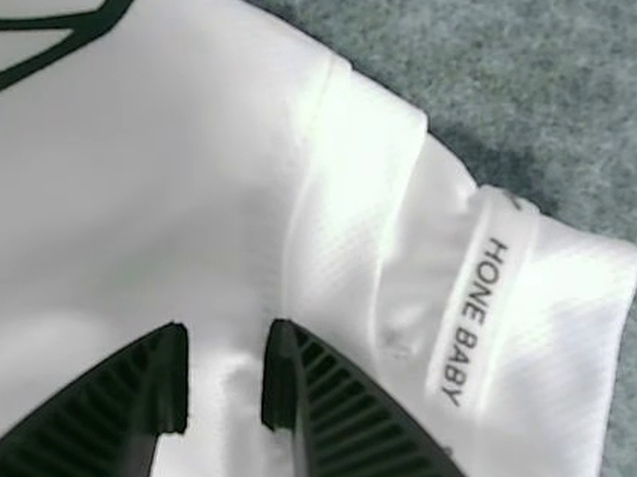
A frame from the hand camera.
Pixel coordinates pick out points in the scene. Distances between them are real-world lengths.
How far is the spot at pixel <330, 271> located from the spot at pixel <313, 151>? 23 mm
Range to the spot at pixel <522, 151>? 140 mm
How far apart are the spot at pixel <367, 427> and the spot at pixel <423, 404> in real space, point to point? 31 mm
